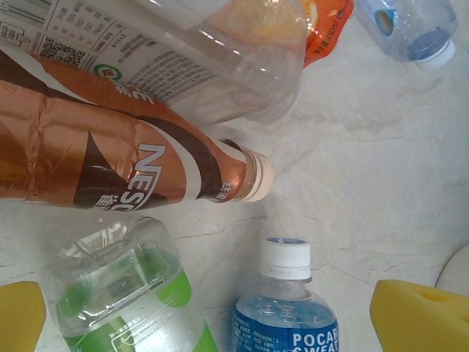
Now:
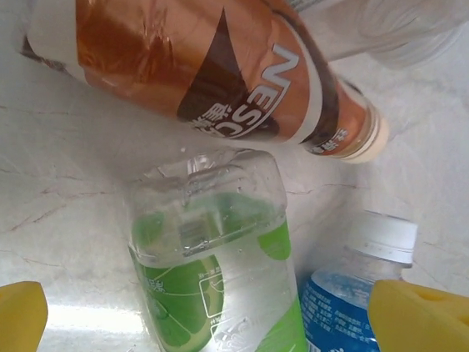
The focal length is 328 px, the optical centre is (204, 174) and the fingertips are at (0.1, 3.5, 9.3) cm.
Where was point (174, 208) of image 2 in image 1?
[80, 285]
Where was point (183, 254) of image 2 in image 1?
[92, 322]
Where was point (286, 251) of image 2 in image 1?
[186, 297]
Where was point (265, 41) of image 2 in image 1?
[131, 144]
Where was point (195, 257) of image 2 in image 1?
[103, 321]
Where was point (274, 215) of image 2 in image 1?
[167, 272]
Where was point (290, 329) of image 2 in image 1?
out of view
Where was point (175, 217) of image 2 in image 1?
[81, 292]
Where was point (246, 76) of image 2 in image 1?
[121, 172]
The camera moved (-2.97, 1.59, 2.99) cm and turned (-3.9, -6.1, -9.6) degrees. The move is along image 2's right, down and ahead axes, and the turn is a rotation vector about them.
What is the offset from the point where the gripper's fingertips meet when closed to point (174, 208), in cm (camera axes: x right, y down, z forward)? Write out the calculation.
In image 1: (80, 285)
Lens distortion: small
Corrected for the turn = (80, 285) rotated by (3.9, 6.1, 9.6) degrees = (106, 239)
Disparity in x = 106 − 174 = -68 px
Pixels from centre = 106 − 204 = -98 px
Depth = (focal length × move right − pixels from centre × move ahead) / disparity = (328 × (-2.97) − (-98) × 2.99) / (-68) = (-974.16 − (-293.02)) / (-68) = -681.14 / (-68) = 10.0 cm
Right of the camera = (x − centre x) × depth / focal length = (174 − 204) × 10.0 / 328 = -0.9 cm
Down from the camera = (y − centre y) × depth / focal length = (208 − 174) × 10.0 / 328 = 1.0 cm
From the fingertips = (right, down, depth) − fingertips = (-0.9, 1.0, 10.0) − (0.1, 3.5, 9.3) = (-1.0, -2.5, 0.7) cm
Is that point where the fingertips would close? no
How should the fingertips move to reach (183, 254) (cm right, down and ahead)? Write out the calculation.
In image 1: (92, 322)
Lens distortion: small
Corrected for the turn = (92, 322) rotated by (3.9, 6.1, 9.6) degrees = (112, 275)
Disparity in x = 112 − 183 = -71 px
Pixels from centre = 112 − 204 = -92 px
Depth = (focal length × move right − pixels from centre × move ahead) / disparity = (328 × (-2.97) − (-92) × 2.99) / (-71) = (-974.16 − (-275.08)) / (-71) = -699.08 / (-71) = 9.8 cm
Right of the camera = (x − centre x) × depth / focal length = (183 − 204) × 9.8 / 328 = -0.6 cm
Down from the camera = (y − centre y) × depth / focal length = (254 − 174) × 9.8 / 328 = 2.4 cm
From the fingertips = (right, down, depth) − fingertips = (-0.6, 2.4, 9.8) − (0.1, 3.5, 9.3) = (-0.7, -1.1, 0.5) cm
Is that point where the fingertips would close? maybe
